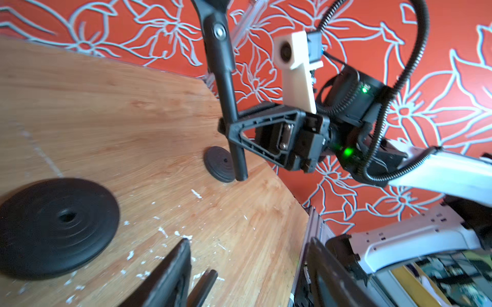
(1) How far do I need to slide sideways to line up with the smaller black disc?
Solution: Left: 3.1 inches
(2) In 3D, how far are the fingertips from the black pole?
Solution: Approximately 5.3 inches
